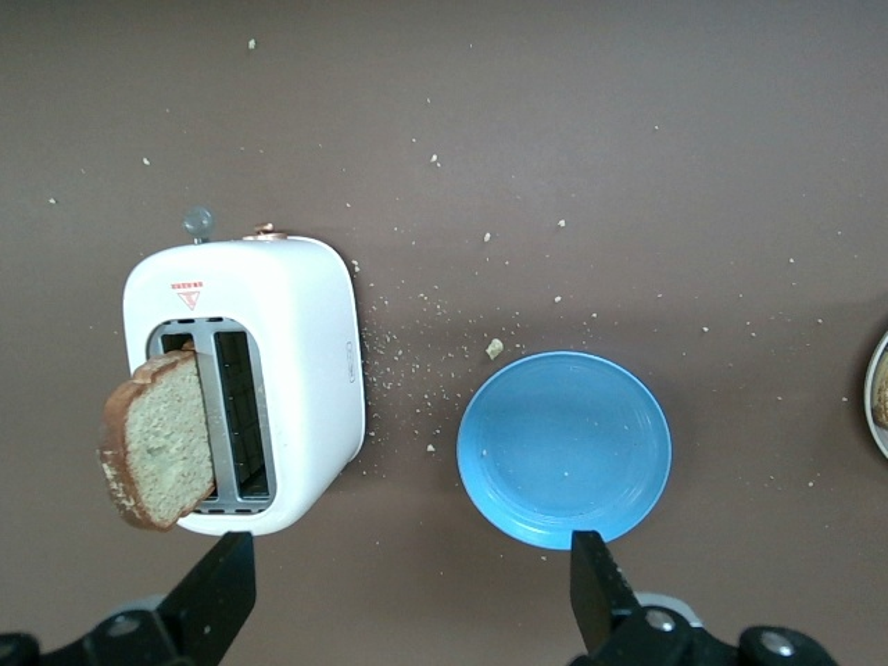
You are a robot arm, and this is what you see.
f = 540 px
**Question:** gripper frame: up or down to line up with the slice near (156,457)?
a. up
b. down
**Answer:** b. down

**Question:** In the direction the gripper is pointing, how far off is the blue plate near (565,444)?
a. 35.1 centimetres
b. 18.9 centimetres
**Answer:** a. 35.1 centimetres

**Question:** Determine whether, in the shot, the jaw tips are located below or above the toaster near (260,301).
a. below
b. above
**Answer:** a. below

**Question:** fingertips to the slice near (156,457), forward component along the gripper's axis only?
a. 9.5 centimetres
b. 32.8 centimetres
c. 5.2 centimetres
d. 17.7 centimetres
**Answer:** d. 17.7 centimetres

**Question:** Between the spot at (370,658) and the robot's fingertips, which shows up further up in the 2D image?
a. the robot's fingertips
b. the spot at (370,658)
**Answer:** a. the robot's fingertips

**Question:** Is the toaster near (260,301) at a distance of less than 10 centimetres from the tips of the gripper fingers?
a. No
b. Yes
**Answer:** a. No

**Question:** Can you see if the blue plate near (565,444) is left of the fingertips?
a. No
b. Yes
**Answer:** a. No

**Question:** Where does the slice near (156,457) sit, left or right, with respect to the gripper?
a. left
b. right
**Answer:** a. left

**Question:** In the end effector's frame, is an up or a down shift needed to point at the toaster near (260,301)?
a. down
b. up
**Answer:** b. up

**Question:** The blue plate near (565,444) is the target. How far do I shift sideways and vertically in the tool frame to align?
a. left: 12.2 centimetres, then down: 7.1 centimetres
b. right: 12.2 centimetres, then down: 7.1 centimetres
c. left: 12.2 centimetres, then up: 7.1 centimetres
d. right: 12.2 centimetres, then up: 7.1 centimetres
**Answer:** b. right: 12.2 centimetres, then down: 7.1 centimetres

